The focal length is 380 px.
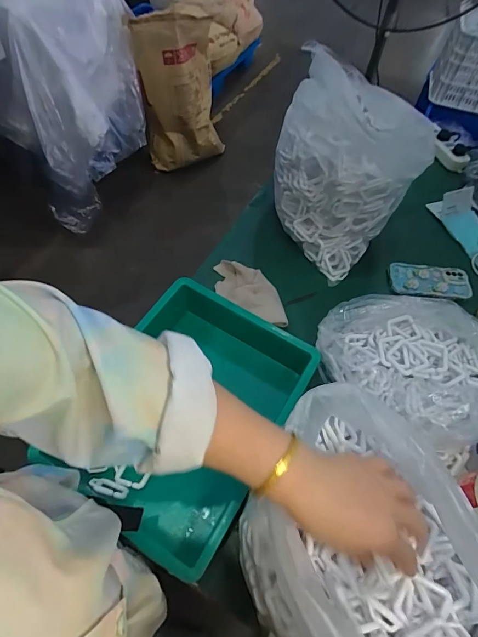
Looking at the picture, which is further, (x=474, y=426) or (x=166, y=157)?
(x=166, y=157)

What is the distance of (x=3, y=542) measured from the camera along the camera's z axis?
0.175 meters

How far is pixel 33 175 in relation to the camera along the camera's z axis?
5.314 feet

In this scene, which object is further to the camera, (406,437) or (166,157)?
(166,157)

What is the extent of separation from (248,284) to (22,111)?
1.318 meters

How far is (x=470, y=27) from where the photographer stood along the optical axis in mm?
1750

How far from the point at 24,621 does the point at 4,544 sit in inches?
1.33

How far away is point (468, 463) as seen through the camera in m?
0.555

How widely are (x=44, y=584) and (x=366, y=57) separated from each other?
79.87 inches

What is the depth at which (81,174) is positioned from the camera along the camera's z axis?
1598 millimetres

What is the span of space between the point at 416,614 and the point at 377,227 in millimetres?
609

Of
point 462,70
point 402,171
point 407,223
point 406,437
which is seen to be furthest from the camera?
point 462,70

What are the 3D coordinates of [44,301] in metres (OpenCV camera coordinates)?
(-0.138, -0.012, 0.269)

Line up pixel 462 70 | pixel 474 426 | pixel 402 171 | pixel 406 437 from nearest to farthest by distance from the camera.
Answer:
1. pixel 406 437
2. pixel 474 426
3. pixel 402 171
4. pixel 462 70

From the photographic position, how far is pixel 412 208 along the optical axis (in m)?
0.913

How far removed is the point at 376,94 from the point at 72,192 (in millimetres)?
1399

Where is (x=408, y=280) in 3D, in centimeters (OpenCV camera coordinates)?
(34.1, -7.6, 75.9)

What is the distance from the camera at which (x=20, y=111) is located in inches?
56.47

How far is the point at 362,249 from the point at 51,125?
1.413 metres

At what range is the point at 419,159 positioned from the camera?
1.865 feet

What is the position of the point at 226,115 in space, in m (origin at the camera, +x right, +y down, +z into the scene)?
(-0.080, -1.314, 2.442)

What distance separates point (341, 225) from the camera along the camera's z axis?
72.0 centimetres

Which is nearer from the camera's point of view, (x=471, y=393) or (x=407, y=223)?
(x=471, y=393)
